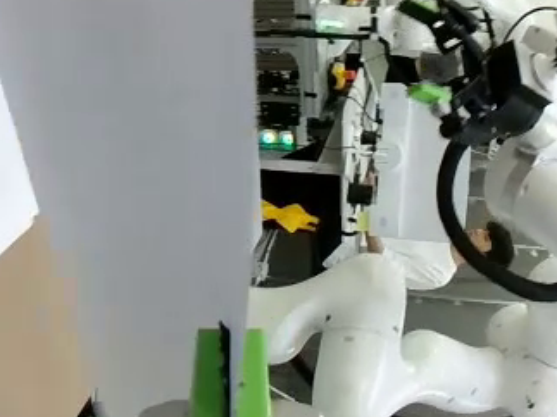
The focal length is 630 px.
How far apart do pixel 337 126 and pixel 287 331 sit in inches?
69.53

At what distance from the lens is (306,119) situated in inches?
103.14

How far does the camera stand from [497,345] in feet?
3.27

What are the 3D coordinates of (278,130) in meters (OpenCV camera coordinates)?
(0.002, -0.315, 2.493)

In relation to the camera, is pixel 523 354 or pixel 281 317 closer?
pixel 281 317

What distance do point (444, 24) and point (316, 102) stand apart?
1.78 meters

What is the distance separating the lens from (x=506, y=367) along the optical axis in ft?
3.14

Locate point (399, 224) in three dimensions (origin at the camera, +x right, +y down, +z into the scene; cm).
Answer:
(47.5, 6.7, 241.8)

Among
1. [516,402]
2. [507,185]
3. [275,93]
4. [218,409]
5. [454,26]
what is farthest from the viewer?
[275,93]

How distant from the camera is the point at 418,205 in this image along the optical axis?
2.44m

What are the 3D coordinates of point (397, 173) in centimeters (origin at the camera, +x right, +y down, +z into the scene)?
(46.9, -13.5, 241.8)

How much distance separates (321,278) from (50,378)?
491mm

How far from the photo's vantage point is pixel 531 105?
0.59 metres

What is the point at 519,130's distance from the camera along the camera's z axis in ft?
2.02

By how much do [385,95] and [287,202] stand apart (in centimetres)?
65.1

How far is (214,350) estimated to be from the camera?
13.6cm

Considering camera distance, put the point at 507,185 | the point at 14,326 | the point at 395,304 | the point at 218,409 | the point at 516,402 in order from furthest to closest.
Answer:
the point at 516,402 > the point at 395,304 > the point at 507,185 > the point at 14,326 > the point at 218,409

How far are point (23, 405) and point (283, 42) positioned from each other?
1.92m

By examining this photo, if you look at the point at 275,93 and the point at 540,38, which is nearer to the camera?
the point at 540,38

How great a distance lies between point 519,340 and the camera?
3.141 ft

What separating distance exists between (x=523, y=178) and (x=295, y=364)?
44.0 centimetres

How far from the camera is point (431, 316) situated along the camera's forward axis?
4239 mm

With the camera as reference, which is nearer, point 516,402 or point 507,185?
point 507,185
